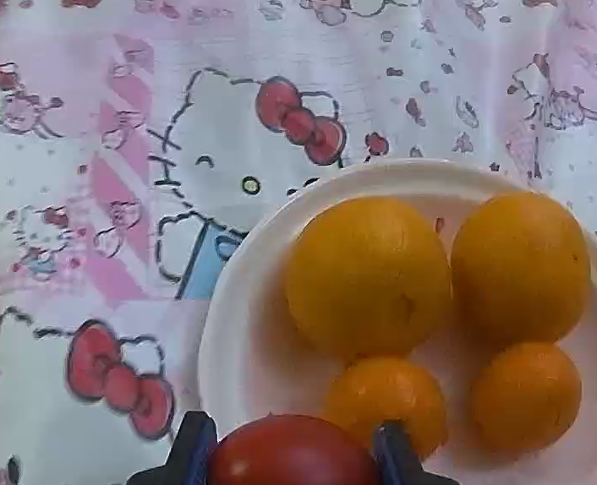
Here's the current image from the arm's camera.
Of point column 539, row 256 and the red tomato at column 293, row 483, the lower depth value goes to the red tomato at column 293, row 483.
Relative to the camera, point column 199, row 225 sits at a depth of 9 inches.
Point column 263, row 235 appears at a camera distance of 8 inches.
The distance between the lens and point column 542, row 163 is 10 inches.
